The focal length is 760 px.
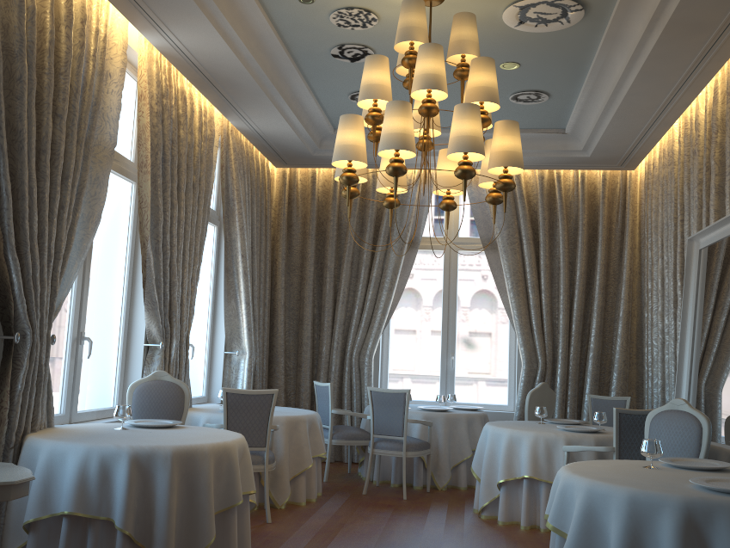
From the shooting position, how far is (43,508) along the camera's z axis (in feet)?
14.8

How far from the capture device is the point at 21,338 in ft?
16.2

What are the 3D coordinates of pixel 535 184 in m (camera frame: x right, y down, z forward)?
(2.36, -1.24, 10.60)

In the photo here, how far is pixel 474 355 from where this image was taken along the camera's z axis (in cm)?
1703

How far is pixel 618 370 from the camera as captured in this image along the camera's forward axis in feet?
32.5

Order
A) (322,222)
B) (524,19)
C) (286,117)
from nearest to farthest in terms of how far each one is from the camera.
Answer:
(524,19), (286,117), (322,222)

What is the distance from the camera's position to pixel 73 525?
4.47 meters

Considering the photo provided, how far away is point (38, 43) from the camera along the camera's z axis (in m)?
5.17

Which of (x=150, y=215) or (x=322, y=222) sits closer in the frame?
(x=150, y=215)

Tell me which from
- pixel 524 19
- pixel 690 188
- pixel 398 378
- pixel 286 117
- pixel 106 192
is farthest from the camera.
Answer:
pixel 398 378

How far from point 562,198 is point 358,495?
4.93 m

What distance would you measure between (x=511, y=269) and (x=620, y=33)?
420 cm

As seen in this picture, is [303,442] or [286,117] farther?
[286,117]

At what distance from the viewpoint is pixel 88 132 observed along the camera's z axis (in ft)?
19.1

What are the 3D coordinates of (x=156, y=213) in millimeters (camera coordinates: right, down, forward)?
(-1933, -559, 7046)

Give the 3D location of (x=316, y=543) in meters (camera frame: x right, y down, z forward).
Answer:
(-0.37, 2.04, 5.84)

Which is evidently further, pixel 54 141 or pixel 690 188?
pixel 690 188

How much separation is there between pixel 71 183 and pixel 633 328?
296 inches

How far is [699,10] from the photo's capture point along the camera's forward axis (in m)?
5.62

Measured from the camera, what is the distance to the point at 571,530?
13.2ft

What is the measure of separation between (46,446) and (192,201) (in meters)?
3.58

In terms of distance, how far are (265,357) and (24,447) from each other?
568 cm

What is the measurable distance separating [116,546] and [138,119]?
3859mm
